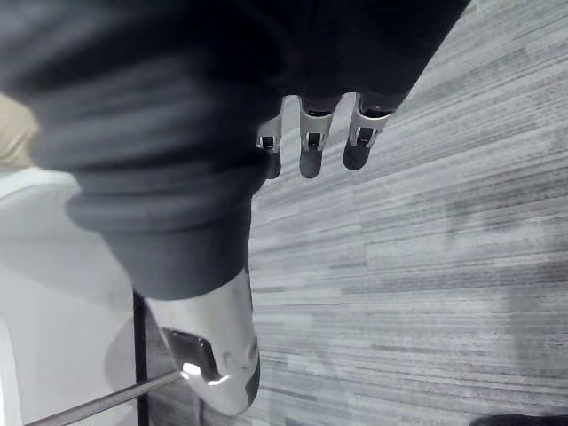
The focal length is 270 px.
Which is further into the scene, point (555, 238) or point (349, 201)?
point (349, 201)
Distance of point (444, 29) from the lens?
0.076 metres
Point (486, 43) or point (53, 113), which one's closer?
point (53, 113)
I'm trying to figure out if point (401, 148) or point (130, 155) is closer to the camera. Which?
point (130, 155)
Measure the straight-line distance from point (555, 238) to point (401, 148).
0.295 metres
